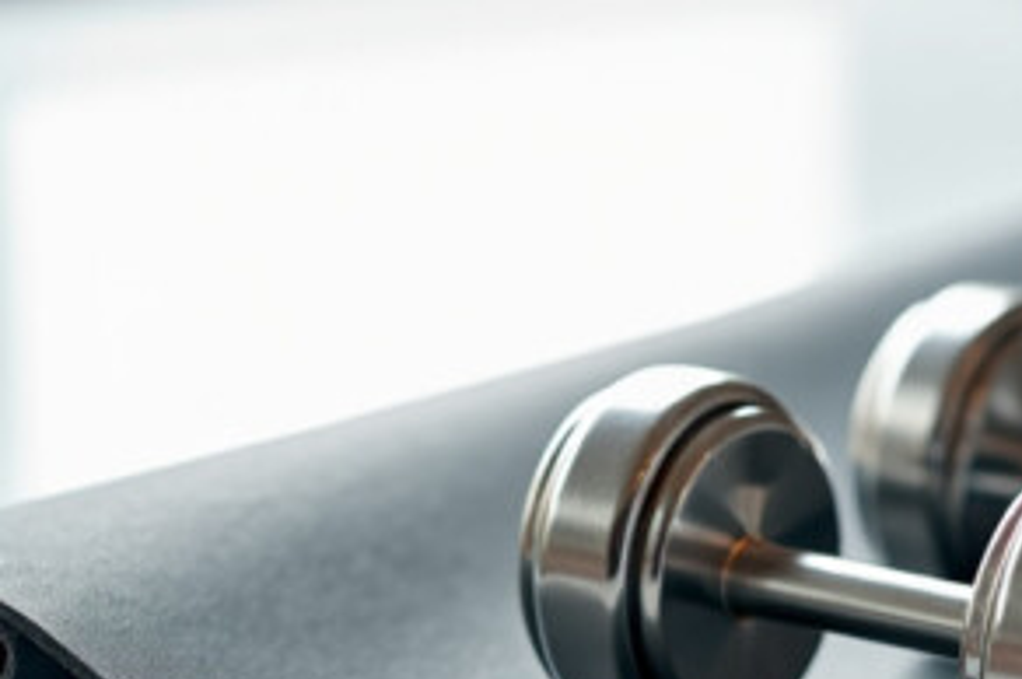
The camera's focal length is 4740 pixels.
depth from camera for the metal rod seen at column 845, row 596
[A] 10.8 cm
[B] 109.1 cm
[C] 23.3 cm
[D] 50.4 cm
B
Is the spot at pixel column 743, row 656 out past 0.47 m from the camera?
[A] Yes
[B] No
A
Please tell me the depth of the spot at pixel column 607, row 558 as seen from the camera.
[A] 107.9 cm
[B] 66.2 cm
A
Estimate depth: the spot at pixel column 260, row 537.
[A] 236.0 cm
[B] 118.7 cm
B
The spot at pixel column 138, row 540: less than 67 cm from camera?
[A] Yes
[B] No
B
